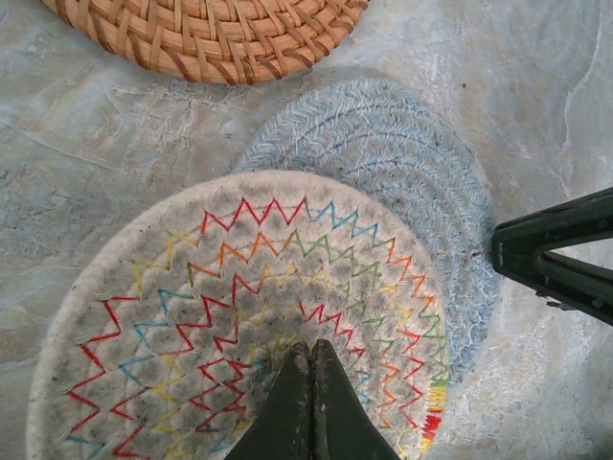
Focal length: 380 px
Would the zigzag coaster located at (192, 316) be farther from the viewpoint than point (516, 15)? Nope.
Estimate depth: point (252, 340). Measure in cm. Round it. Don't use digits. Nine centimetres.
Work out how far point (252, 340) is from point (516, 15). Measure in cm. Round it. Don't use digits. Sixteen centimetres.
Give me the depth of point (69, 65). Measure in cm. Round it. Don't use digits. Eight centimetres.
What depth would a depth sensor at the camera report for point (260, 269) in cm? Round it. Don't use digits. Nine centimetres.
